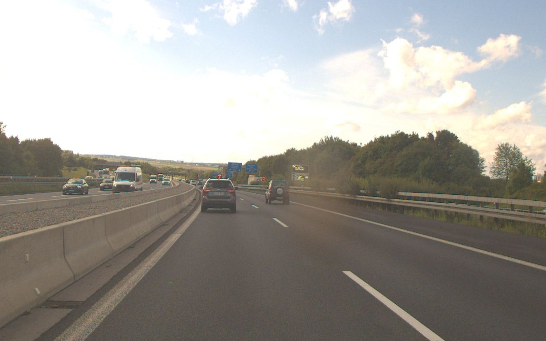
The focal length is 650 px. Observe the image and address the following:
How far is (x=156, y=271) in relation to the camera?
11008mm

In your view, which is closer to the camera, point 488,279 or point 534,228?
point 488,279

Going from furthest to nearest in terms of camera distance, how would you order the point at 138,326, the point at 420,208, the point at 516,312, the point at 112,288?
the point at 420,208 → the point at 112,288 → the point at 516,312 → the point at 138,326

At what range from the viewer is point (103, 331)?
6656mm

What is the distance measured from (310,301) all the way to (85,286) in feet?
11.4

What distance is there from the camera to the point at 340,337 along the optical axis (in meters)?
6.54

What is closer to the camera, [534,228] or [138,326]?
[138,326]

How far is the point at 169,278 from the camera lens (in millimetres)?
10482

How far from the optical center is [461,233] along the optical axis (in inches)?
820

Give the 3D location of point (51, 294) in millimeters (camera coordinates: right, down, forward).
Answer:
(-2978, 1595, 8634)

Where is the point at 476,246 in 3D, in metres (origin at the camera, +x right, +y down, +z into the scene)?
(5.11, 1.81, 16.57)

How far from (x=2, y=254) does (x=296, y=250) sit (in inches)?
342

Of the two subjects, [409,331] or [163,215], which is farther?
[163,215]

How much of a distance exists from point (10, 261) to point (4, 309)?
0.74 meters

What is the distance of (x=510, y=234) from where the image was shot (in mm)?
20566

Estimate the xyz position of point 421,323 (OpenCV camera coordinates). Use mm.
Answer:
(1646, 1627, 7294)

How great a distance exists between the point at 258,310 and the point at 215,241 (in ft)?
29.5

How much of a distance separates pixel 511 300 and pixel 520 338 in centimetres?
230

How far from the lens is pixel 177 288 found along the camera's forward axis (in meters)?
9.50

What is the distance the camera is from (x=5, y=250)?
7450 millimetres

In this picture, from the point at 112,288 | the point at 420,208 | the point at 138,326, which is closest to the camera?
the point at 138,326

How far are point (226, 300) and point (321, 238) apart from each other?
10139mm

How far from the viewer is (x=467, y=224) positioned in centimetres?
2550
